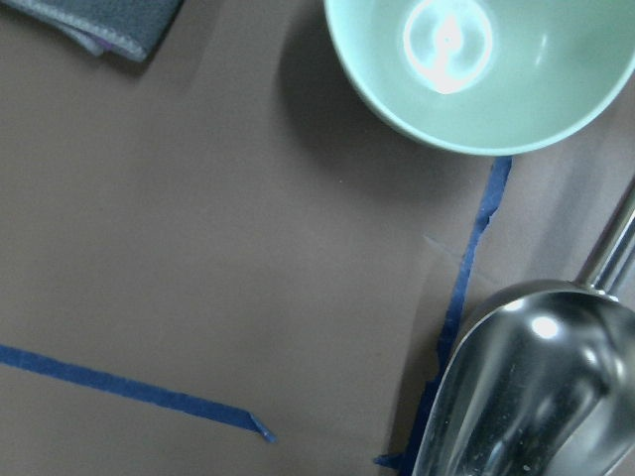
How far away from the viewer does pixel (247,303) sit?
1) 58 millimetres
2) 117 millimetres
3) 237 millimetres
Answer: 3) 237 millimetres
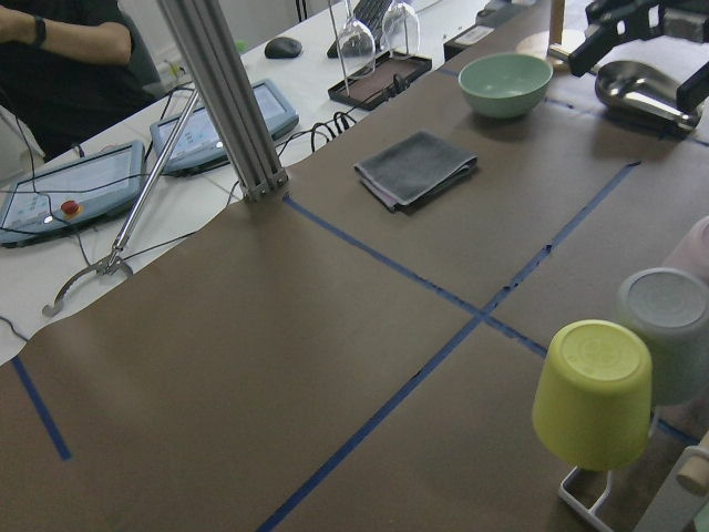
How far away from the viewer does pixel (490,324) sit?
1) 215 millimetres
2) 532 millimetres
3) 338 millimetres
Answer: 2) 532 millimetres
